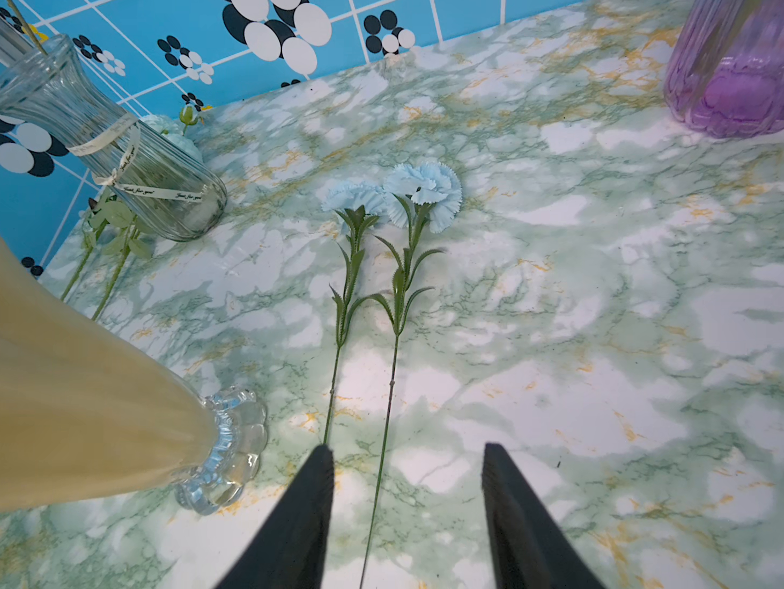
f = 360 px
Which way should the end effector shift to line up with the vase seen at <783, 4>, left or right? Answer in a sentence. It's right for the vase seen at <783, 4>.
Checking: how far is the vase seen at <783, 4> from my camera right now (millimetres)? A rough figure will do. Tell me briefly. Roughly 235 mm.
